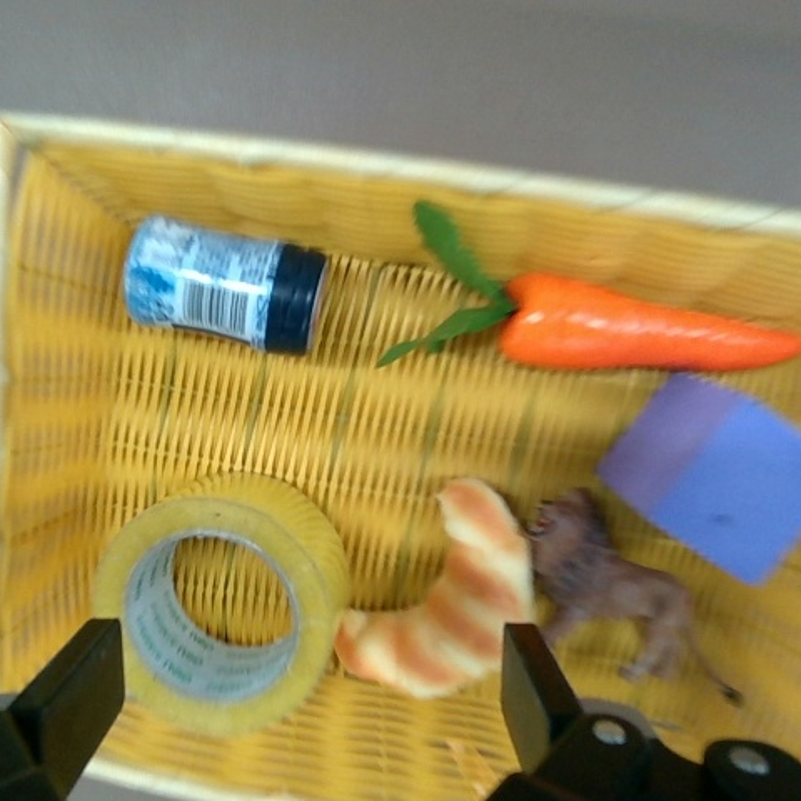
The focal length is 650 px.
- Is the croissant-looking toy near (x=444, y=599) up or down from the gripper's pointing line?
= down
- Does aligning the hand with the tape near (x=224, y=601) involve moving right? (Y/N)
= N
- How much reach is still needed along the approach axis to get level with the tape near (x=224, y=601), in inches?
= 6.8
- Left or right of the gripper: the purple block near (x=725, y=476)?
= right
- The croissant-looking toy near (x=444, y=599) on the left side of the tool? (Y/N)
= N
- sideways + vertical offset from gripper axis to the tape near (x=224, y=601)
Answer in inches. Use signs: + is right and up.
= [-2.4, -2.6]
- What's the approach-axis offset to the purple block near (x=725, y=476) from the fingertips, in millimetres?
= 95
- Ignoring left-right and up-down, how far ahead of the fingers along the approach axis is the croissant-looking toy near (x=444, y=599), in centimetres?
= 14.0
